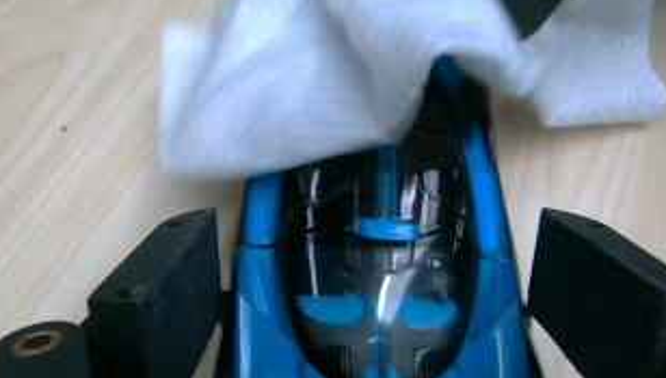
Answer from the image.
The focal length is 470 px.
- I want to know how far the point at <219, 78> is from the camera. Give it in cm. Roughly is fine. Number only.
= 10
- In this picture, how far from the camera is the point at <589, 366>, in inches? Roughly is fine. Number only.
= 3
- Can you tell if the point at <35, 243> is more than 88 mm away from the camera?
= Yes.
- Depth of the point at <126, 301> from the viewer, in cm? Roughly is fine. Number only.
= 6
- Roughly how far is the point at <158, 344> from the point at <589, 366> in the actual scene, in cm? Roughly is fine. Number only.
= 7
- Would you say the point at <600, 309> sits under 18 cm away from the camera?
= Yes.
